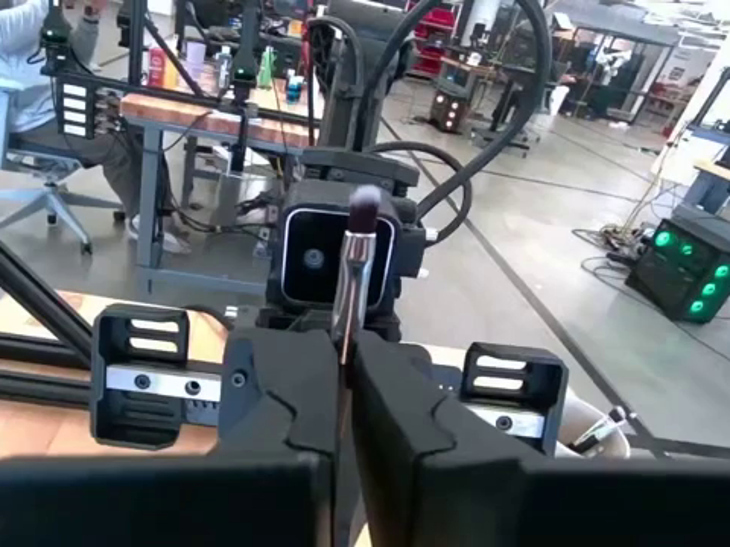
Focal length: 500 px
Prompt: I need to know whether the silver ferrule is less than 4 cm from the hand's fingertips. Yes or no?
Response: Yes

